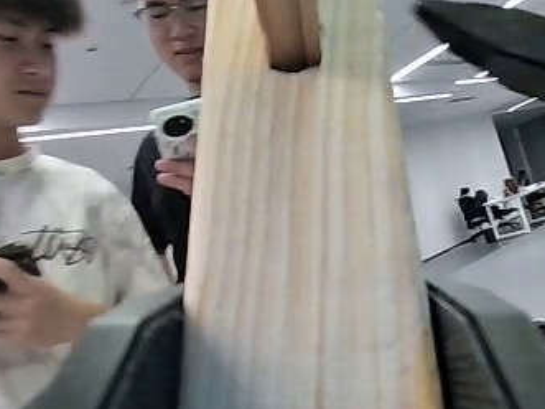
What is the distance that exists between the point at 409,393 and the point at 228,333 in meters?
0.030

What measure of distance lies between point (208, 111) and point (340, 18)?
3.5 centimetres

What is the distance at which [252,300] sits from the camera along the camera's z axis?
82 mm

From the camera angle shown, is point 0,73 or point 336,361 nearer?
point 336,361

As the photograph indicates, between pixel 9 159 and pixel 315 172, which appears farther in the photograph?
pixel 9 159

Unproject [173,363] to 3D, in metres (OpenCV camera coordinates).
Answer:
(-0.016, 0.025, 0.076)

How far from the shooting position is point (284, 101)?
0.342ft

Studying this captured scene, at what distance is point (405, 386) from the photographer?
0.072m

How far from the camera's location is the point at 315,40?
0.105m

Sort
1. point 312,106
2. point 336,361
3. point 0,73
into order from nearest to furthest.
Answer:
point 336,361 → point 312,106 → point 0,73

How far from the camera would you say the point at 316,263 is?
0.085 m

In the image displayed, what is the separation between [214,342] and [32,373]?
0.676 m

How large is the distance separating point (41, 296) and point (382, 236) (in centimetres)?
56.8

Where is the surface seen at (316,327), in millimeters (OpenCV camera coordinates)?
(7, 20, 78)

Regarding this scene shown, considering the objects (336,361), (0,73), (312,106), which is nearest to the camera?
(336,361)

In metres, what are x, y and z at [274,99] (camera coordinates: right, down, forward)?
(0.000, -0.021, 0.105)

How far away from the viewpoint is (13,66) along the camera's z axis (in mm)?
692

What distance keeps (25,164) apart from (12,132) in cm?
4.7

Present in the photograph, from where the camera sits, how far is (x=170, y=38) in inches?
34.99

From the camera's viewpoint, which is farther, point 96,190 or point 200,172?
point 96,190

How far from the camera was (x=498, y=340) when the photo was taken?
6.4 cm

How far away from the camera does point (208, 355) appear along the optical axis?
0.078 metres

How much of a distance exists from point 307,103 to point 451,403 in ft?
0.204
